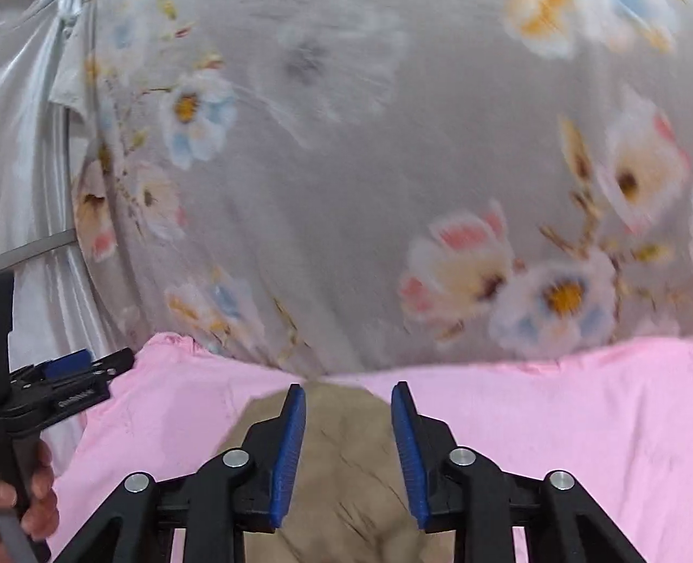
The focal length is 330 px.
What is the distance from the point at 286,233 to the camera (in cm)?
50.4

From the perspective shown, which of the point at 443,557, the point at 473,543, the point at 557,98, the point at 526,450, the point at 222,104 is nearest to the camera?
the point at 473,543

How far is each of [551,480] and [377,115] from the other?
41.1cm

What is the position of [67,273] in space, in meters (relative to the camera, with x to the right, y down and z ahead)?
(-0.599, -0.035, 0.542)

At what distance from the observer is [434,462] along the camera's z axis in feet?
0.239

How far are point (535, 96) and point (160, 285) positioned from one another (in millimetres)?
768

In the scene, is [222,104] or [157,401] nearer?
[222,104]

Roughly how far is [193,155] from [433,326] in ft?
1.565

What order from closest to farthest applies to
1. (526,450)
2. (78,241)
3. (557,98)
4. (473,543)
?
(473,543) → (557,98) → (526,450) → (78,241)

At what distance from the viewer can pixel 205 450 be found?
0.459 meters

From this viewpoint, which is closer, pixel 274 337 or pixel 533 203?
pixel 533 203

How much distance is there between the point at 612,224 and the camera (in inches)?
13.63

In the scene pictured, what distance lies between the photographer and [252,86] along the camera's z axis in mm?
405

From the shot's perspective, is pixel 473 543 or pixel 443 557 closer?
pixel 473 543

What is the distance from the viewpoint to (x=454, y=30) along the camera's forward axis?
0.302m

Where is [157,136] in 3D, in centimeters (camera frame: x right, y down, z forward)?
(-32.8, -26.2, 48.7)

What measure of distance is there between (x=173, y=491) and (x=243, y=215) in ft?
1.607

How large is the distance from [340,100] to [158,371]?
617mm

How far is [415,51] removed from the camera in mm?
330

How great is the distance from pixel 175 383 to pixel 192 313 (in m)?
0.163

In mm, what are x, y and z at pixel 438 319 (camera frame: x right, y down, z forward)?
(143, 58, 510)

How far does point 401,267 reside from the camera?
479 millimetres

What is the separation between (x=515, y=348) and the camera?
49.7cm
